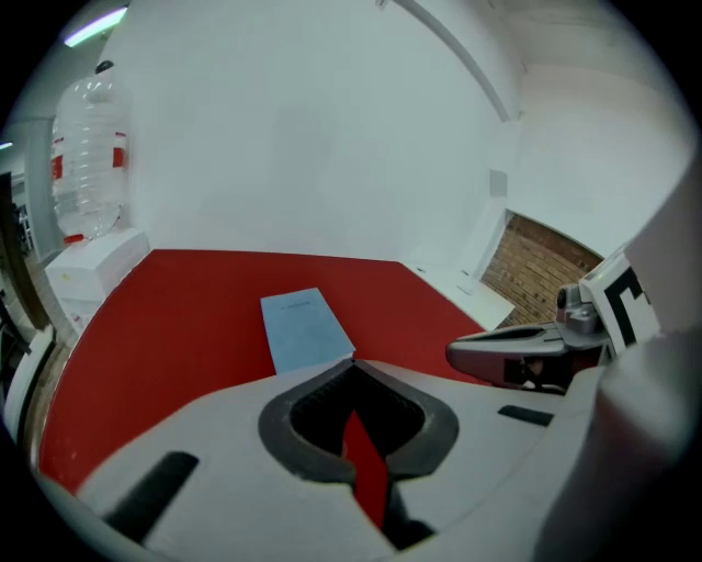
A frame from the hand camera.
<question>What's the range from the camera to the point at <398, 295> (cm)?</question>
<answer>I'd estimate 61.0cm.</answer>
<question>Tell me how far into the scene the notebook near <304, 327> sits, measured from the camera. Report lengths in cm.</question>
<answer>It's roughly 35.1cm from the lens.</answer>
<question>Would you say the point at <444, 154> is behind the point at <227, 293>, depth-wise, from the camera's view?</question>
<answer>yes</answer>
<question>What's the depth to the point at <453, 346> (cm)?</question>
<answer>That's 13.7cm.</answer>
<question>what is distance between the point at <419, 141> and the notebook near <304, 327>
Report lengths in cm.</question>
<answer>I get 92.0cm.</answer>
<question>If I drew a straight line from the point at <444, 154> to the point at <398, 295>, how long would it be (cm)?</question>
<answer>Straight line: 82.7cm.</answer>
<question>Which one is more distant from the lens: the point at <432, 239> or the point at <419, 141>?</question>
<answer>The point at <432, 239> is farther.</answer>
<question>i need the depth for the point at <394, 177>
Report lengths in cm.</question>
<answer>That's 67.9cm.</answer>
